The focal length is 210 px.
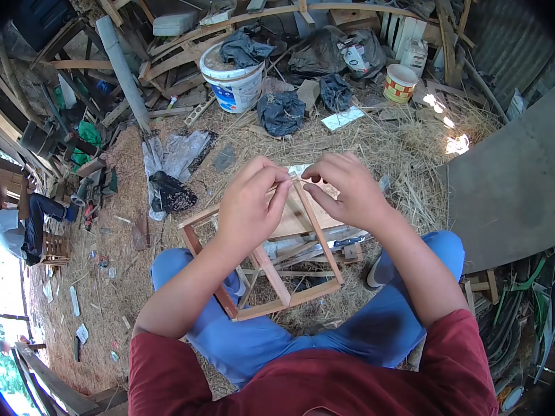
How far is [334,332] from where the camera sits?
1.526ft

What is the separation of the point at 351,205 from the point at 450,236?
27.4 cm

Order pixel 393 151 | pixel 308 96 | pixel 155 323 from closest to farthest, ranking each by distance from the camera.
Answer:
pixel 155 323, pixel 393 151, pixel 308 96

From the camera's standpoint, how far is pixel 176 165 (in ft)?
3.312

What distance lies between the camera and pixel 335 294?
79.2 centimetres

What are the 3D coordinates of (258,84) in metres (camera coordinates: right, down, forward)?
(-0.094, -0.621, 0.944)

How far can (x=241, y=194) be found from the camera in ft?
0.843

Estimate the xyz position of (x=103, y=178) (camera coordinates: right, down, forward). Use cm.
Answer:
(-103.9, -17.9, 95.2)

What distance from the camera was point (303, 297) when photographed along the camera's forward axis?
14.00 inches

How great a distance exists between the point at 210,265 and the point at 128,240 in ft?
3.408

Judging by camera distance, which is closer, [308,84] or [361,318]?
[361,318]

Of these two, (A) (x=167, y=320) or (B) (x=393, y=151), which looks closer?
(A) (x=167, y=320)

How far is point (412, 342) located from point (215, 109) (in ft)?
4.501

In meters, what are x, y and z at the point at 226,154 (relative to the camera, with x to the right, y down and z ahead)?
(-0.255, -0.273, 1.033)

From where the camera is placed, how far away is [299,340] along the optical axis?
0.462 meters

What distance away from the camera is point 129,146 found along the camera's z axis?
3.366ft

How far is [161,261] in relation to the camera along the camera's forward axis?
0.370 meters

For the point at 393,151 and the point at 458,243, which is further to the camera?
the point at 393,151

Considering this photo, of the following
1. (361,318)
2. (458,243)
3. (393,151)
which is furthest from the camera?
(393,151)

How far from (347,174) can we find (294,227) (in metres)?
0.388

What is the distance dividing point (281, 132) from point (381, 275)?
0.777m

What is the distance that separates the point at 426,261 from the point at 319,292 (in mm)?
193

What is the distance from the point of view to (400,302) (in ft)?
1.156
